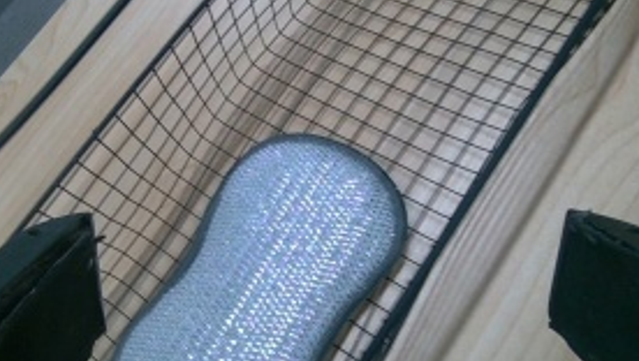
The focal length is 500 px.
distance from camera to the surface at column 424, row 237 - 24.6 cm.
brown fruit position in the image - No brown fruit in view.
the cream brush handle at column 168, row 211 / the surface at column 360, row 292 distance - Can't see any cream brush handle.
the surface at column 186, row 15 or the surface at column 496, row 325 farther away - The surface at column 186, row 15.
